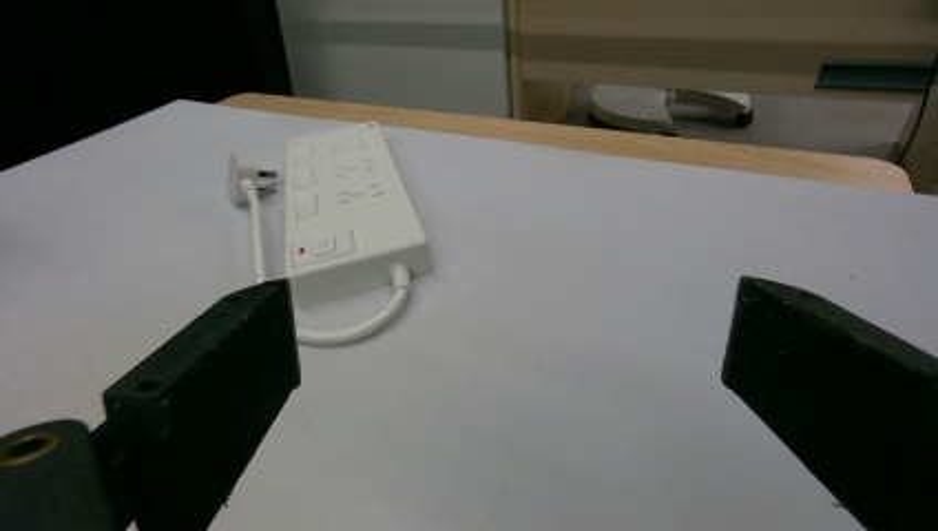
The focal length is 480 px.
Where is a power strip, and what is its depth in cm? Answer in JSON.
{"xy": [357, 235], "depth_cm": 30.0}
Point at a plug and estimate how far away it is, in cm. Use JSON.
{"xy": [242, 169], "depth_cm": 37.7}
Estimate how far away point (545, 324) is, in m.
0.259
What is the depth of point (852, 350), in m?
0.067
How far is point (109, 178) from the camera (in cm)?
47.2
